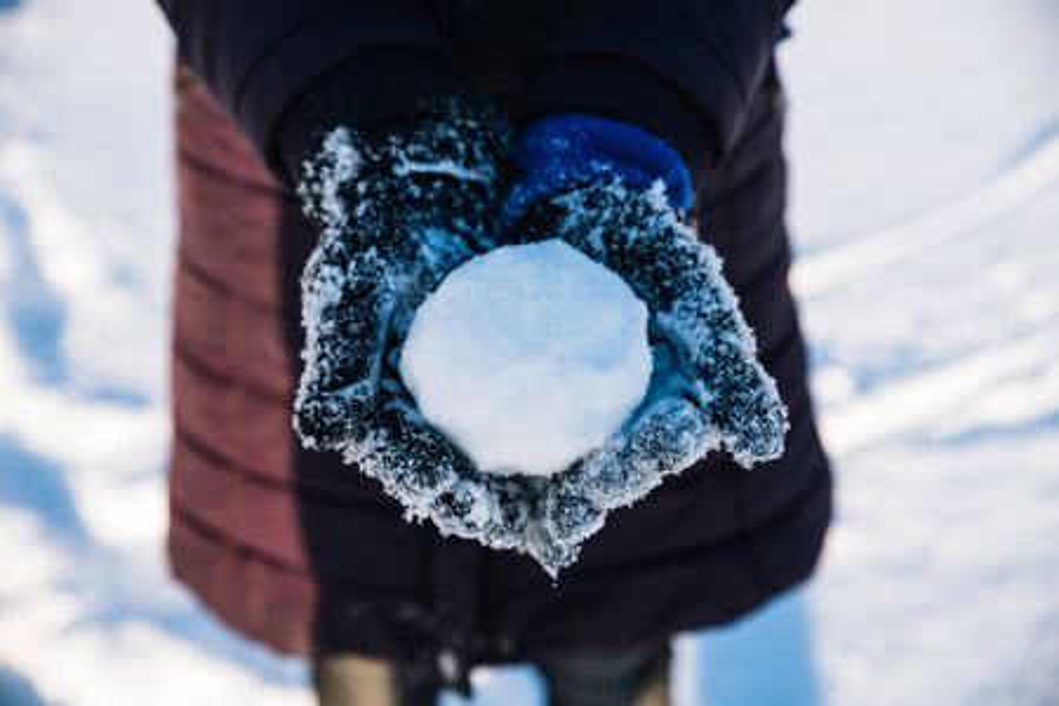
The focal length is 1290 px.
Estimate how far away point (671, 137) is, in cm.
56.0
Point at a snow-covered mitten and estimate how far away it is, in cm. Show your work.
Location: (681, 300)
Edges: (605, 121), (667, 474)
Span in the image = √((667 - 605)² + (474 - 121)²) = 358 px
True span ≈ 14.6 cm
Depth = focal length × true span / span in the image = 1290 × 14.6 / 358 = 52.6 cm
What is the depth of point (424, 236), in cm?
52.8
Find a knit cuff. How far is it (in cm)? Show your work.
Location: (622, 102)
Edges: (535, 71), (716, 135)
Span in the image = √((716 - 535)² + (135 - 71)²) = 192 px
True span ≈ 8.3 cm
Depth = focal length × true span / span in the image = 1290 × 8.3 / 192 = 55.8 cm
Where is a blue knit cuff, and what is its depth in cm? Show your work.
Location: (591, 158)
Edges: (514, 158), (685, 165)
Span in the image = √((685 - 514)² + (165 - 158)²) = 171 px
True span ≈ 7.3 cm
Depth = focal length × true span / span in the image = 1290 × 7.3 / 171 = 55.1 cm
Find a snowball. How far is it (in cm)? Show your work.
Location: (528, 356)
Edges: (408, 387), (645, 325)
Span in the image = √((645 - 408)² + (387 - 325)²) = 245 px
True span ≈ 10.1 cm
Depth = focal length × true span / span in the image = 1290 × 10.1 / 245 = 53.2 cm
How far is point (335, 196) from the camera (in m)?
0.53
